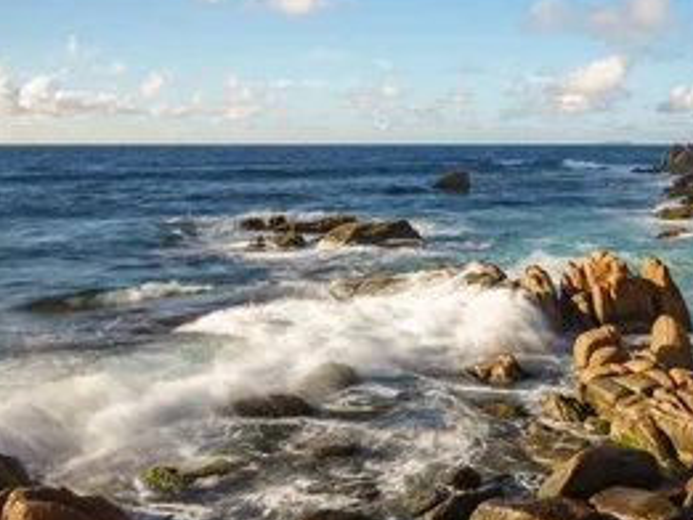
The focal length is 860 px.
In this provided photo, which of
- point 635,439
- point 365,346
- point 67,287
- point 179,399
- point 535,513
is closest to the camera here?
point 535,513

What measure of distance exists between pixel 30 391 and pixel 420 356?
8.27 meters

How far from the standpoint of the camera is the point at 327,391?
1821 centimetres

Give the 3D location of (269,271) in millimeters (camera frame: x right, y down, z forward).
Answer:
(-2832, 498, 34078)

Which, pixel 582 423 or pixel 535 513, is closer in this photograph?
pixel 535 513

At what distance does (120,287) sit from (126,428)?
49.9 ft

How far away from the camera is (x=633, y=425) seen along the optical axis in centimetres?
1382

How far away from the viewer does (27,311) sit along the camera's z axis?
27.5m

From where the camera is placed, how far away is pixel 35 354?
21950 mm

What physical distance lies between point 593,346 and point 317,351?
21.6ft

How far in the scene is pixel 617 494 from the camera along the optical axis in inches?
440

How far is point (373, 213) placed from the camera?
60918mm

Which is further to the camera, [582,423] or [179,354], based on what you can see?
[179,354]

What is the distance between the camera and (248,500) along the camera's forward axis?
12.9 m

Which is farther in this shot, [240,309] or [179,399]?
[240,309]

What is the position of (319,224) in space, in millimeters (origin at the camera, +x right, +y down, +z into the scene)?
(-1263, -1870, 46968)

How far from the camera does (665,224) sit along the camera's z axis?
159ft

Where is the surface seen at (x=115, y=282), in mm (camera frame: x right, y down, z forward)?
(-8024, 860, 32394)

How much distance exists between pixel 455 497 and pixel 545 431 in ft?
12.5

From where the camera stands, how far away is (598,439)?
14403 millimetres

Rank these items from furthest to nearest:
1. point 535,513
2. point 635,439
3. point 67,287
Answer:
point 67,287 > point 635,439 > point 535,513

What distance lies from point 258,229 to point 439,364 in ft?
99.5

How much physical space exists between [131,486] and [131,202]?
55.5 meters
